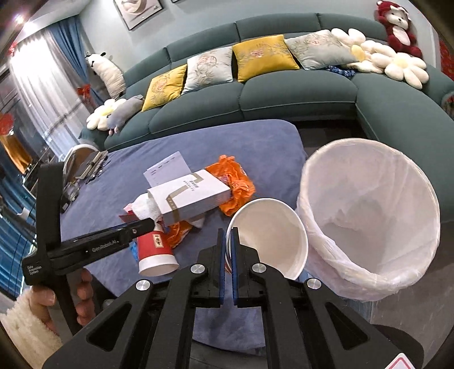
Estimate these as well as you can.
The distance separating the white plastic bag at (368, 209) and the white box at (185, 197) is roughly 38.6 cm.
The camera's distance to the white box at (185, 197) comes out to 31.9 cm.
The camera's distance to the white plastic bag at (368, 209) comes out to 29.2 cm.
